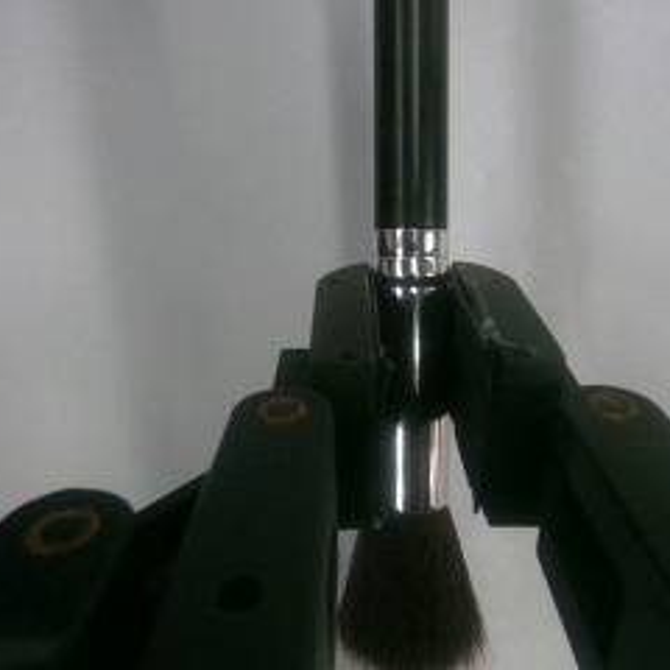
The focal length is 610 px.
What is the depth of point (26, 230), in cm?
16.4
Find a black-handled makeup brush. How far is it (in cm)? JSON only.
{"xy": [411, 621], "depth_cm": 9.0}
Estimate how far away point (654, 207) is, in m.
0.146
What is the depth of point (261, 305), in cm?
15.8
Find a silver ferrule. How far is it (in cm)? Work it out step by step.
Pixel: (411, 247)
Opposite edges: (378, 254), (448, 254)
Apparent size = 448 - 378 = 70 px
True size ≈ 1.0 cm
Depth = focal length · true size / apparent size = 610 · 1.0 / 70 = 8.7 cm
